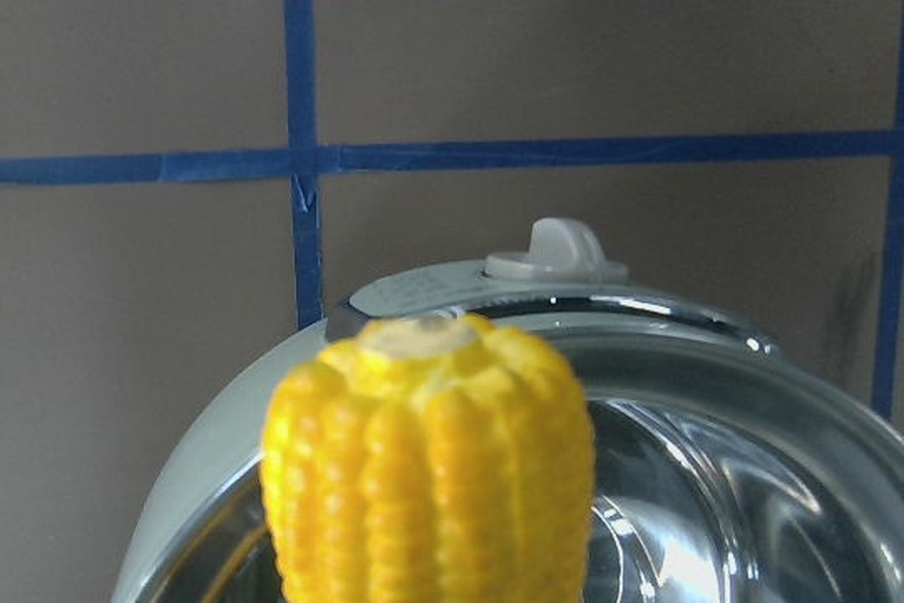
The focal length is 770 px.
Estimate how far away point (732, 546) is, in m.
0.259
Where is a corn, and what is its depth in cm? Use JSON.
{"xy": [426, 464], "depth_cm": 10.9}
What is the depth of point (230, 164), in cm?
28.0
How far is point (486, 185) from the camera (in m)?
0.293
